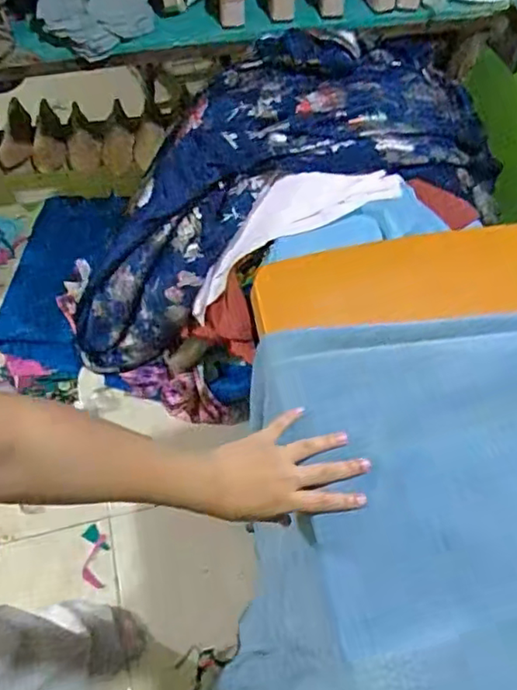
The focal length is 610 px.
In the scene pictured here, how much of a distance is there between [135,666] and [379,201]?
89.7cm

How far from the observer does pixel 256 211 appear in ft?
3.425

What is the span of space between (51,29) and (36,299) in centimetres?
66.4

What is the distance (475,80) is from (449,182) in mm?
511

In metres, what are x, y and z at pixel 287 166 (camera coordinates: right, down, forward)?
(0.049, -0.304, 1.011)

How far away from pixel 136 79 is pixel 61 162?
0.523 metres

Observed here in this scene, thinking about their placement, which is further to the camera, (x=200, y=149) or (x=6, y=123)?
(x=6, y=123)

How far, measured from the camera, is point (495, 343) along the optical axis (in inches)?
25.89

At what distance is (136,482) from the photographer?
454mm

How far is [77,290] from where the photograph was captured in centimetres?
145.3

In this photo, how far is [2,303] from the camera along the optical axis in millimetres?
1490

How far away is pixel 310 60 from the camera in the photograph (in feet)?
3.577

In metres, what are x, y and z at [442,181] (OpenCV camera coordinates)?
(0.301, -0.269, 0.981)

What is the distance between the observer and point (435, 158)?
0.992 meters

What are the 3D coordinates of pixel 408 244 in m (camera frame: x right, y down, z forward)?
(0.180, -0.122, 0.723)

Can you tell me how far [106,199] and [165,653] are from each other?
1.084 metres

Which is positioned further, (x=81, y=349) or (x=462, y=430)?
(x=81, y=349)

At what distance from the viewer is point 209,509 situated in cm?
53.3

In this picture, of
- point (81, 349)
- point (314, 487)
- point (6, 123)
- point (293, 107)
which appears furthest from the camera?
point (6, 123)

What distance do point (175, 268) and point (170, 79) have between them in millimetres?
961

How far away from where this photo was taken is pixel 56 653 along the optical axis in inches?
38.58

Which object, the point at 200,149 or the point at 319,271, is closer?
the point at 319,271

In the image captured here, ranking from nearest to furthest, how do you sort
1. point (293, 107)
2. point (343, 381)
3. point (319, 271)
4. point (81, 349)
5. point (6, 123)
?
point (343, 381) → point (319, 271) → point (293, 107) → point (81, 349) → point (6, 123)
